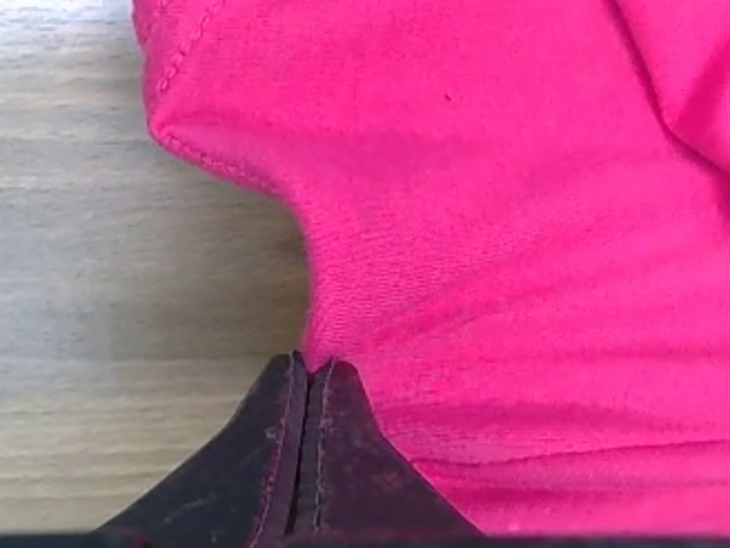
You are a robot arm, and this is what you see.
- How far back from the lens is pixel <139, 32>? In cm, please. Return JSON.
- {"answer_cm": 16.6}
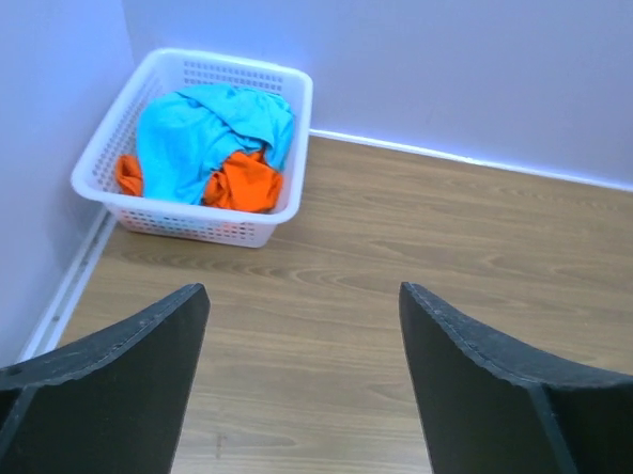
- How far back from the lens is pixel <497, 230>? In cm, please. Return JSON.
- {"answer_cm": 68.2}
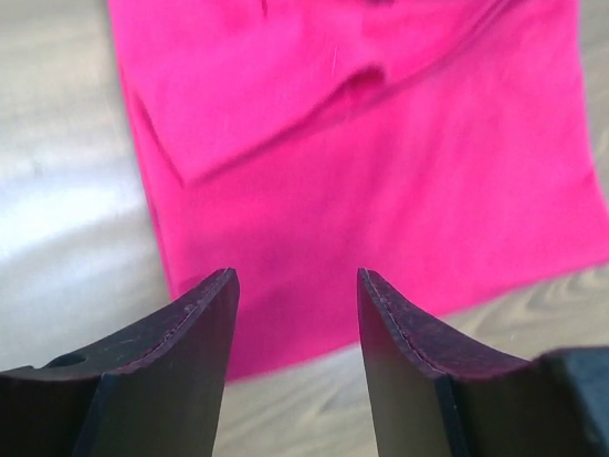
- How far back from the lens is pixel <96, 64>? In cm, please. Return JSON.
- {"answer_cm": 17.8}
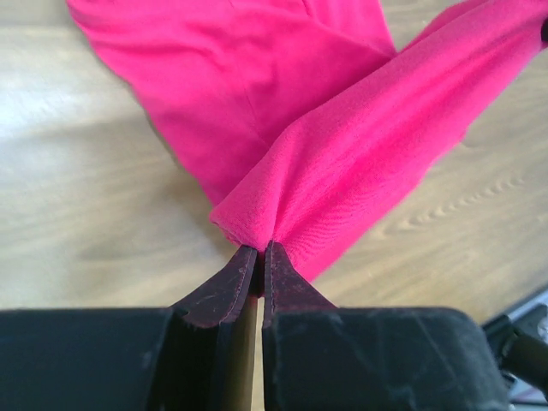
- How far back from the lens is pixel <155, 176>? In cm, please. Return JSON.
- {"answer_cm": 22.6}
